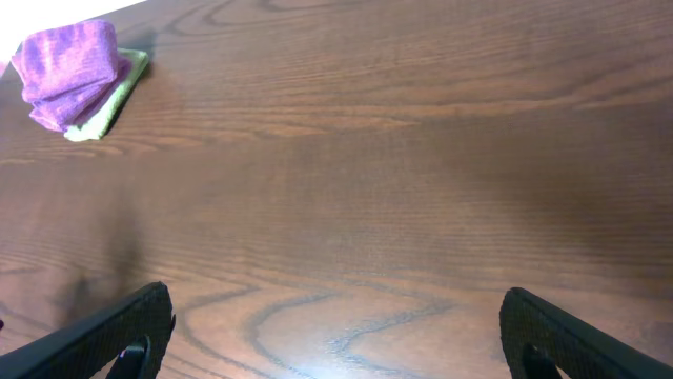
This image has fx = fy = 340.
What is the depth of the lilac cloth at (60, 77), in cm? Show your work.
Actual size ≈ 15.4 cm
Opposite edges: (22, 93), (118, 53)
Size in the image = √((118 - 22)² + (93 - 53)²) = 104 px
Depth = focal length · actual size / size in the image = 340 · 15.4 / 104 = 50.3 cm
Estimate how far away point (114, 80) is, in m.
0.55
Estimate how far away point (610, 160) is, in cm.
28.5
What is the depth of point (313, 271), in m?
0.34
